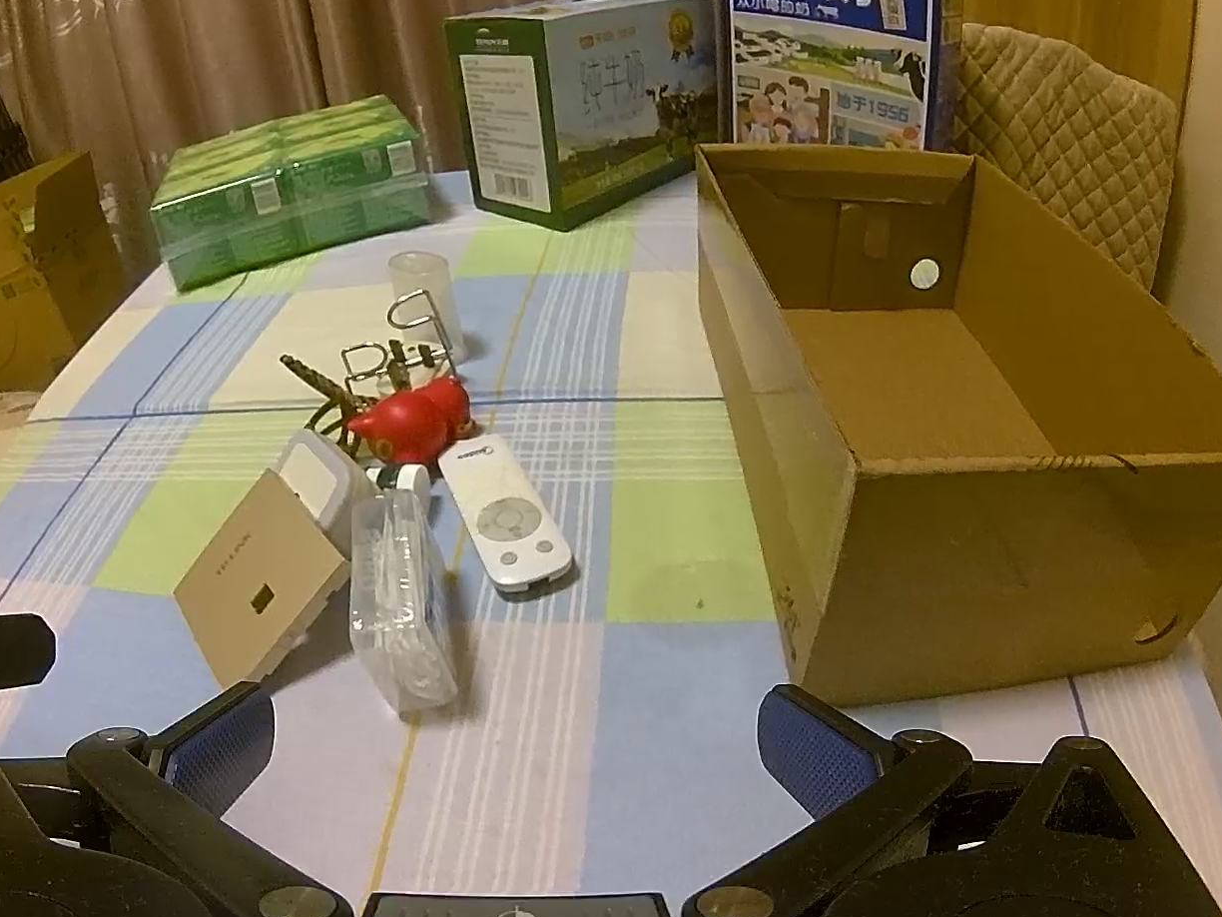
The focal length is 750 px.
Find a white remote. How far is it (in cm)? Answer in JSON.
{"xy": [519, 543], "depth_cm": 36.1}
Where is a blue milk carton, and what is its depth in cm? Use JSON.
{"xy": [842, 29], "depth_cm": 54.4}
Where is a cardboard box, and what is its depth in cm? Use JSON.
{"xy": [1002, 475], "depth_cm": 19.7}
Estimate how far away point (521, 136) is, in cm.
61.4
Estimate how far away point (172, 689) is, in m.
0.332
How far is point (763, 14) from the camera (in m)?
0.589
